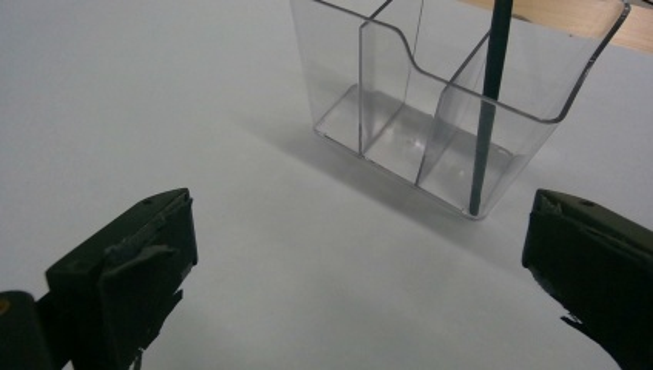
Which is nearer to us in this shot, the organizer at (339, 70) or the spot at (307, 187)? The organizer at (339, 70)
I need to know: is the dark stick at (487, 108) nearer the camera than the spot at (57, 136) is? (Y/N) Y
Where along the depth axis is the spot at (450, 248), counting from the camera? Approximately 7.4 in
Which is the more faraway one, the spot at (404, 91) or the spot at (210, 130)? The spot at (210, 130)
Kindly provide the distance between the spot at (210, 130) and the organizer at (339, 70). Approximately 4.8 in
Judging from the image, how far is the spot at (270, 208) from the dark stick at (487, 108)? Approximately 5.3 in
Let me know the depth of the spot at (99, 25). Approximately 13.0 in
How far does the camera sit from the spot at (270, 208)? Approximately 8.3 in
